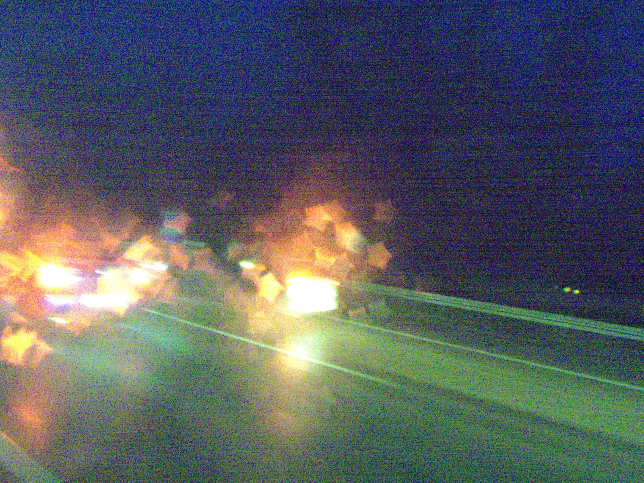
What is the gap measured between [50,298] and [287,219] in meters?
20.8

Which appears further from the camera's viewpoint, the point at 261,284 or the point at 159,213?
the point at 159,213

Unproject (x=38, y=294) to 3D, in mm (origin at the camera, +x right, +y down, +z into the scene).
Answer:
(-3196, 577, 4414)

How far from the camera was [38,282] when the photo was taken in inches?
178

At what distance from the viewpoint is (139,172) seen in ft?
115

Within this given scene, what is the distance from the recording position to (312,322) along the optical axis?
744 centimetres

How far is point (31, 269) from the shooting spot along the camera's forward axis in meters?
4.67

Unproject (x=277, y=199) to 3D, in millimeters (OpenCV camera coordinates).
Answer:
(-3668, -3348, 33067)

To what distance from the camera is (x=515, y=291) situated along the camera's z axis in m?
16.4

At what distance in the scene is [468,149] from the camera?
1.24 m

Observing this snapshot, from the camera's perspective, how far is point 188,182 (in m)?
20.4

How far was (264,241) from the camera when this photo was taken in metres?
25.3

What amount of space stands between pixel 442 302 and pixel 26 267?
10692 mm

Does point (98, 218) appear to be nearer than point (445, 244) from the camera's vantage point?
No

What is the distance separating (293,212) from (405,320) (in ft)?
49.0

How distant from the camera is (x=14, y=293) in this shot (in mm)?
4690

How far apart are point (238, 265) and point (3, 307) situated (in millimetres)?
4217

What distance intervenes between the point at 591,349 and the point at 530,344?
137 cm

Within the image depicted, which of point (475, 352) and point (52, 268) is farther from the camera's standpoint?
point (475, 352)

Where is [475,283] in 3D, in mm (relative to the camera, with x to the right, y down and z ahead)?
(6534, 1713, 16989)

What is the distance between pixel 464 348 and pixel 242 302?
186 inches

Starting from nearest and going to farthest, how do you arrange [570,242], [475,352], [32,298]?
[32,298], [475,352], [570,242]

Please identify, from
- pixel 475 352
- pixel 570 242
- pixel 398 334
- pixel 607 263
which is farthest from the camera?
pixel 607 263
